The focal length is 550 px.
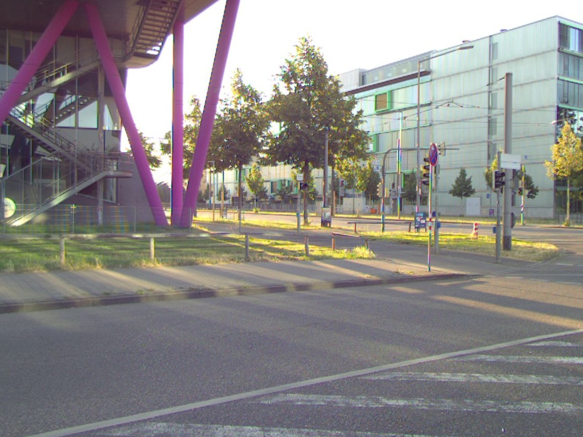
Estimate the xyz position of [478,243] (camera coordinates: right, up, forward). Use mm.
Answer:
(7290, -933, 21615)

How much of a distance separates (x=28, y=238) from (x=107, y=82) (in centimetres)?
1269

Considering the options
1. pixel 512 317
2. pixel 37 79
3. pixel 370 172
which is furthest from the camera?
pixel 370 172

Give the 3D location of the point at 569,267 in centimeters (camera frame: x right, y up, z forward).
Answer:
(773, -131, 1552)

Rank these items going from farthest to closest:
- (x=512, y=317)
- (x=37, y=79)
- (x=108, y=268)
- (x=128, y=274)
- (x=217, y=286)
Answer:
(x=37, y=79), (x=108, y=268), (x=128, y=274), (x=217, y=286), (x=512, y=317)

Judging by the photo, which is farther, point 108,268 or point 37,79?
point 37,79

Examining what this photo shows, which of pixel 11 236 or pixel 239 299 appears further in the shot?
pixel 11 236

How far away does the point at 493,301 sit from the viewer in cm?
947

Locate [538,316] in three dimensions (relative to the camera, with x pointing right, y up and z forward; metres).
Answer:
(3.61, -1.38, 8.16)

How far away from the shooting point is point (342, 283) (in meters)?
11.8

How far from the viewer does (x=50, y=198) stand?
1161 inches

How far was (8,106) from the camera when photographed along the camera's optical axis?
30.9 m

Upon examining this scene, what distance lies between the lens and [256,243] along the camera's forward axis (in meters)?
20.3

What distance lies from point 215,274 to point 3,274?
4.18 m

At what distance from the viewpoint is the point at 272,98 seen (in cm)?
4108

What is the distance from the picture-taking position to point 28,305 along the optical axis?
8.44 meters

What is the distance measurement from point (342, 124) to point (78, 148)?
17.8 meters

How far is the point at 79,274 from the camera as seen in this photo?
35.4 ft

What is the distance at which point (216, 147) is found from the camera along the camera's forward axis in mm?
57798

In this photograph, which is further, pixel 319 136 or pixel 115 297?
pixel 319 136

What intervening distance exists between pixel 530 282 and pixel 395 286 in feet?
10.6

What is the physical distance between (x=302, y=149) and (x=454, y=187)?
47.7 meters

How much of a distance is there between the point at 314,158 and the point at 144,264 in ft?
86.6
